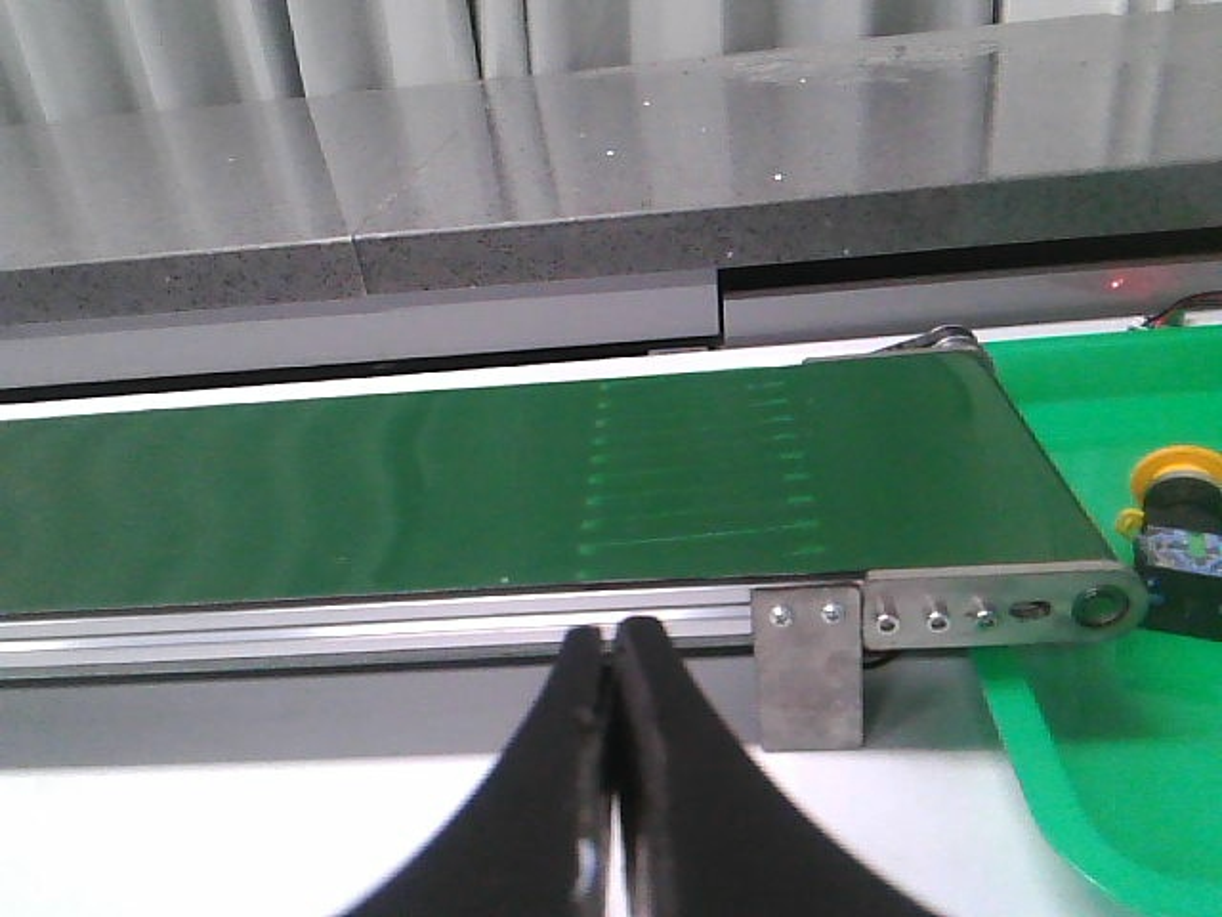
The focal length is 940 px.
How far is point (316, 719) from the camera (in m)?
0.362
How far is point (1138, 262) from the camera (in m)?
0.571
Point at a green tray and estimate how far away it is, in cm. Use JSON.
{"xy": [1117, 767], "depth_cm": 29.8}
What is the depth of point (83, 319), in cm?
63.4
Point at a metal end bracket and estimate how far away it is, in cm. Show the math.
Pixel: (812, 661)
Endpoints: (756, 670), (861, 666)
Size in pixels = √((861 − 756)² + (670 − 666)²) = 105 px
Physical size ≈ 3.3 cm
Depth = focal length × physical size / size in pixels = 940 × 3.3 / 105 = 29.5 cm
